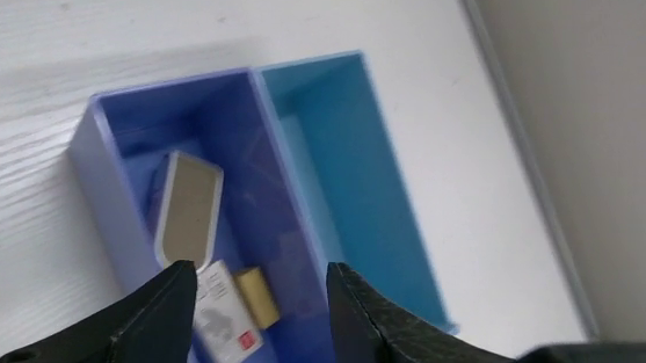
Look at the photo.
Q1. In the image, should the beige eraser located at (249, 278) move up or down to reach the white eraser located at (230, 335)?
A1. down

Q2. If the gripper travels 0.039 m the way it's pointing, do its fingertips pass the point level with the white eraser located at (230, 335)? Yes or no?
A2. yes

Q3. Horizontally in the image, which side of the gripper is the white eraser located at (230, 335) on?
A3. left

